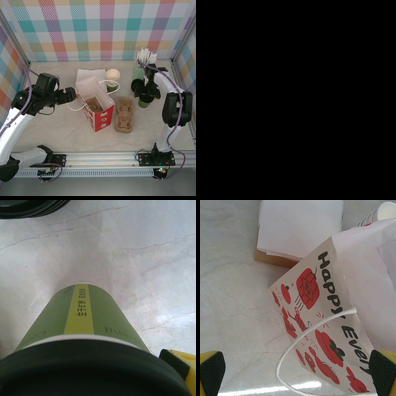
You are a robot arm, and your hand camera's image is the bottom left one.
What's the depth to the lid @ (82, 371) in metres? A rough figure will do.
Answer:
Approx. 0.05 m.
